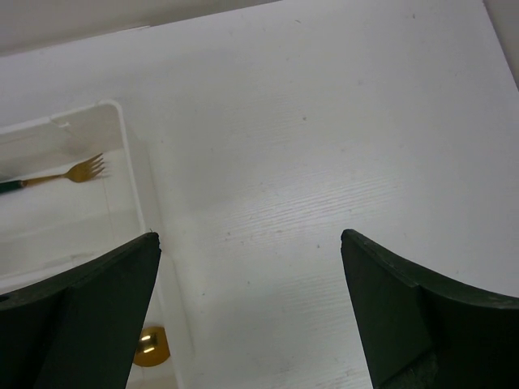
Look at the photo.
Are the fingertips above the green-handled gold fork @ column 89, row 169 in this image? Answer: no
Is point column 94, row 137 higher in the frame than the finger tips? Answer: yes
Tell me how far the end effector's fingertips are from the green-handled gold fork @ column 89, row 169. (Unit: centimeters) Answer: approx 30.5 centimeters
